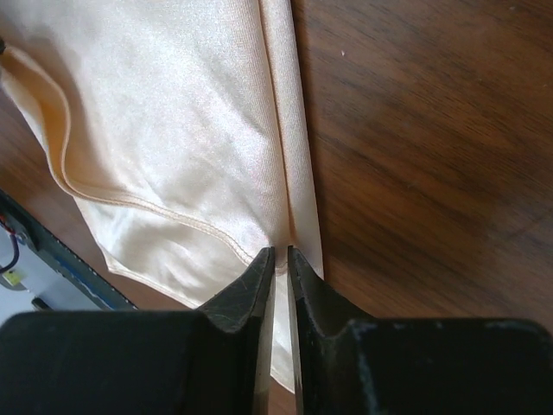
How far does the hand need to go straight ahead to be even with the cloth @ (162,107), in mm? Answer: 57
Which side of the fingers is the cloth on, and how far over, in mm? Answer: left: 55
